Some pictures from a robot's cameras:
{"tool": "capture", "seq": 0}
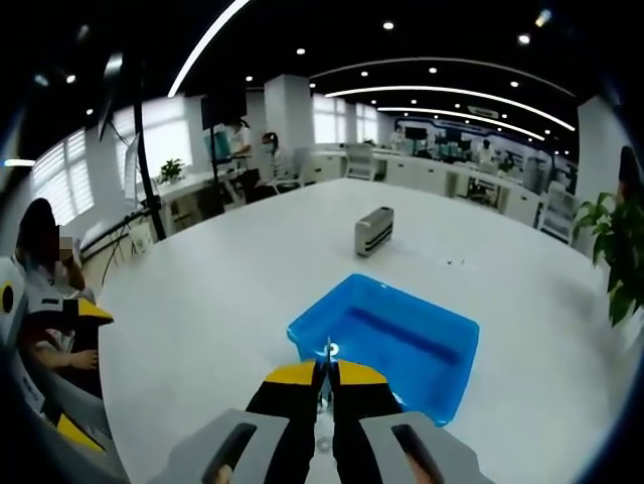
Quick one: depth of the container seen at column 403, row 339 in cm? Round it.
Looks like 23 centimeters.
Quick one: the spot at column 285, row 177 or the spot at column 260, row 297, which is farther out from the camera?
The spot at column 285, row 177 sits farther back.
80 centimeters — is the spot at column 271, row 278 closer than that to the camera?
Yes
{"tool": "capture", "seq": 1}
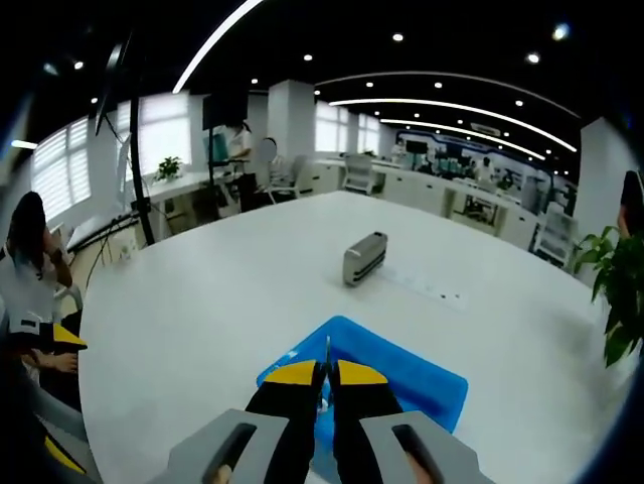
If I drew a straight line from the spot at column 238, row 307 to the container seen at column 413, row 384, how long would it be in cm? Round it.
27 centimeters or so.
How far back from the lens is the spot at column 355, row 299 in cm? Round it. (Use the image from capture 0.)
27 centimeters from the camera.
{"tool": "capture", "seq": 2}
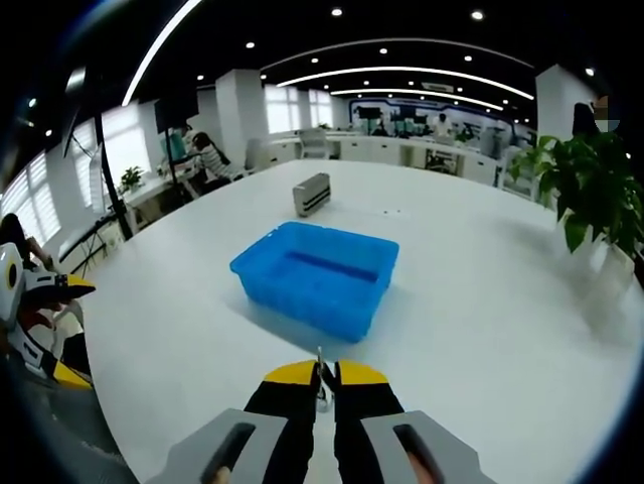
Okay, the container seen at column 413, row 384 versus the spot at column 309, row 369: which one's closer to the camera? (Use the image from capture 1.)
The spot at column 309, row 369 sits closer.
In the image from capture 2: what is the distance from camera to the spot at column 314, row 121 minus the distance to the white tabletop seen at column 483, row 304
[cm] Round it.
About 525 centimeters further away.
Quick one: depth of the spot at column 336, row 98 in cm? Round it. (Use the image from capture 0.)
The depth is 477 centimeters.
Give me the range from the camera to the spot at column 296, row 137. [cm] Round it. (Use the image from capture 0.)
About 373 centimeters from the camera.
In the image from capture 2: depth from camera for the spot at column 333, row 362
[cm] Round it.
18 centimeters.
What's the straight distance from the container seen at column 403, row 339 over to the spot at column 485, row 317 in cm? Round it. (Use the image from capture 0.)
Close to 15 centimeters.
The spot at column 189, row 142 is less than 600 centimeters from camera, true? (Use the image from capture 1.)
Yes
